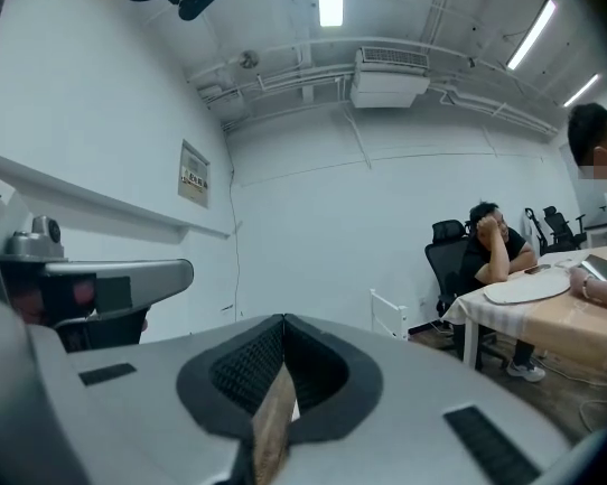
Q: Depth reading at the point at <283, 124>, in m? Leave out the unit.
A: 1.87
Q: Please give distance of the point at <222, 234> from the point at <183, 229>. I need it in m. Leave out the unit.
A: 0.48
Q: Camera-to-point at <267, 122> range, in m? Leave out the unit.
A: 1.89
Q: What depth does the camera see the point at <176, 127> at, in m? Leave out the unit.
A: 0.95
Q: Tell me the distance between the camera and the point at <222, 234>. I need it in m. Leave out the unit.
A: 1.59
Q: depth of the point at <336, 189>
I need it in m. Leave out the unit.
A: 1.77
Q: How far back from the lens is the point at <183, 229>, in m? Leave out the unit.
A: 1.13
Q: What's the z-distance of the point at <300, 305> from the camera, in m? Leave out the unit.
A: 1.71
